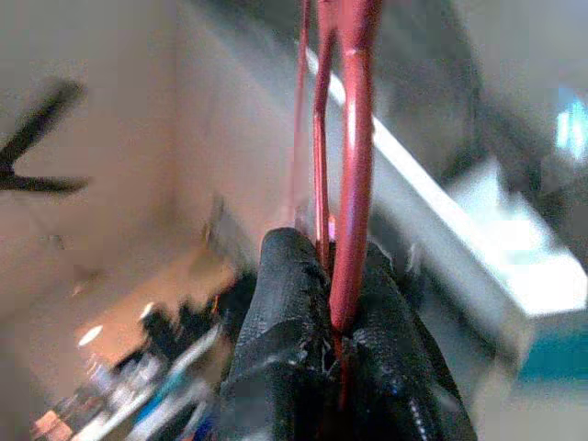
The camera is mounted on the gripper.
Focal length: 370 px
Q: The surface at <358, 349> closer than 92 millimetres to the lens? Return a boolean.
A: true
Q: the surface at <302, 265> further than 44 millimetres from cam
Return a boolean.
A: true
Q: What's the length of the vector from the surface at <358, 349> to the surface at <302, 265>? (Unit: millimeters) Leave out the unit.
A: 21
